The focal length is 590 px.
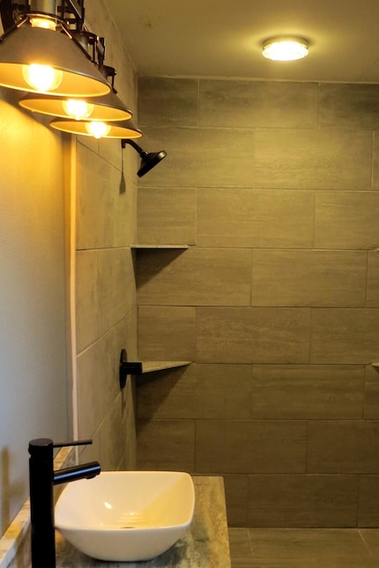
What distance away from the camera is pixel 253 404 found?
3.14 metres

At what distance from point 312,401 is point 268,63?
5.65 feet

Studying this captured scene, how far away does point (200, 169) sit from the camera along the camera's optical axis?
3.08 metres

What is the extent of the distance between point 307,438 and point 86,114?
94.2 inches

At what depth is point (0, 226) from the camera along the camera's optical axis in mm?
1199

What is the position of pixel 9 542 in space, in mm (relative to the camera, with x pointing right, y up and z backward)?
(-376, -539, -1213)

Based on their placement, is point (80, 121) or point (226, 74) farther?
point (226, 74)

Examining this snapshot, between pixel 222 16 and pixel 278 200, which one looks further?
pixel 278 200

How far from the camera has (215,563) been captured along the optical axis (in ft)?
4.38

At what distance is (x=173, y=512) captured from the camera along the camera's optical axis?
4.85ft

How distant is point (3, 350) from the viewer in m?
1.22

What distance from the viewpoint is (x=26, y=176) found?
1.34 meters

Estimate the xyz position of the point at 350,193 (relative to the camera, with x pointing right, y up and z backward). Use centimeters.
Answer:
(84, 47, -307)

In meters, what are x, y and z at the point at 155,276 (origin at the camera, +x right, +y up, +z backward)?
(-0.18, 0.03, -3.12)

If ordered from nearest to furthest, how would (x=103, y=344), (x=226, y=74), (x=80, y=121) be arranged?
(x=80, y=121), (x=103, y=344), (x=226, y=74)

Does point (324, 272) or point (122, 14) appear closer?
point (122, 14)

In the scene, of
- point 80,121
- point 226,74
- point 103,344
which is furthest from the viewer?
point 226,74

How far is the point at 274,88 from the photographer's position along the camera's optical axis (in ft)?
10.0

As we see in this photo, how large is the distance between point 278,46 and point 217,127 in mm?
661

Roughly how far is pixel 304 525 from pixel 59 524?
2.27 metres

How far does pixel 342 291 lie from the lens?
122 inches

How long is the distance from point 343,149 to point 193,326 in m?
1.21

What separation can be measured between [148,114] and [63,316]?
1703mm
